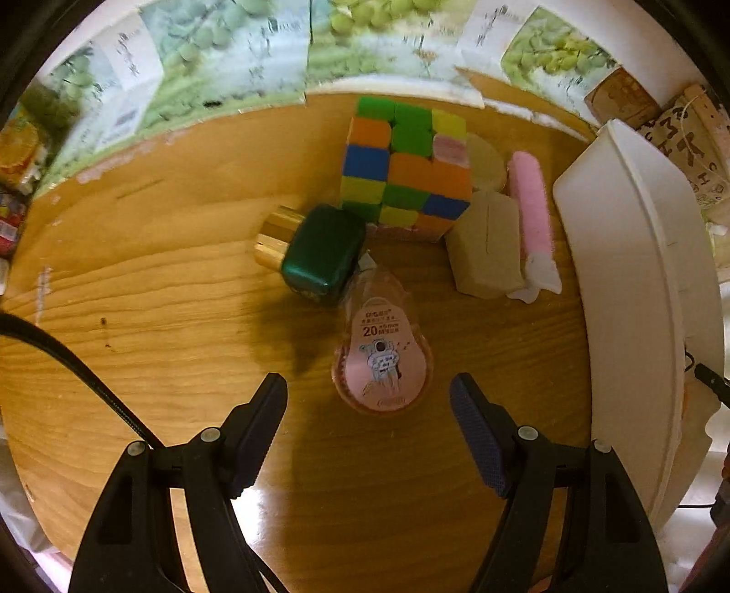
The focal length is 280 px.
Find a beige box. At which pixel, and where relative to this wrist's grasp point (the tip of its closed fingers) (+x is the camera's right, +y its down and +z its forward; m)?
(488, 242), offset (0.065, -0.068, 0.005)

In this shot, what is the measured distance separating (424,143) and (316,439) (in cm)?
15.1

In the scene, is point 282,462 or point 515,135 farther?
point 515,135

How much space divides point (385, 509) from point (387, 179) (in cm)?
16.9

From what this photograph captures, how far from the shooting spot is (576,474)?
0.178ft

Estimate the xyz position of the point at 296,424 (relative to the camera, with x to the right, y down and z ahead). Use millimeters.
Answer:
(-36, 62, 134)

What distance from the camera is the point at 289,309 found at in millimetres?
143

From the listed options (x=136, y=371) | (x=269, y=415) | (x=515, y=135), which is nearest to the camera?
(x=269, y=415)

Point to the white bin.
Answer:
[639, 274]

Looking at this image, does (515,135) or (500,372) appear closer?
(500,372)

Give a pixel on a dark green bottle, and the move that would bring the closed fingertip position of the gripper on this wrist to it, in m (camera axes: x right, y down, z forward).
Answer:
(322, 256), offset (-0.017, -0.054, -0.021)

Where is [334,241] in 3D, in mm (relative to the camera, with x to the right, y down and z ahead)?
(-13, -25, 111)

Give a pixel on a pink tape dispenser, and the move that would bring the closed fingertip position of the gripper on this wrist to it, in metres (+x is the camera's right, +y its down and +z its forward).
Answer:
(381, 365), offset (0.007, -0.007, -0.005)

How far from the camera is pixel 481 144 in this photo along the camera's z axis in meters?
0.157

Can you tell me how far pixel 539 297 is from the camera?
163mm

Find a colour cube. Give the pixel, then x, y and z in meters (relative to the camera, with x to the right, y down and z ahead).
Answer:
(406,169), at (0.016, -0.054, 0.103)

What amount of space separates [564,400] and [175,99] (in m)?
0.397

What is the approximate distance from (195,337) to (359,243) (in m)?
0.102

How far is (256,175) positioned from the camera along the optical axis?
0.497ft

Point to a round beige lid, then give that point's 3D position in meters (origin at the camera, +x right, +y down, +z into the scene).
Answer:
(486,162), at (0.079, -0.093, 0.155)

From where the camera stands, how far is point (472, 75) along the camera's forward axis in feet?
0.640

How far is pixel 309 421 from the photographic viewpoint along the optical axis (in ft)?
0.442

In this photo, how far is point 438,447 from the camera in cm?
14.0
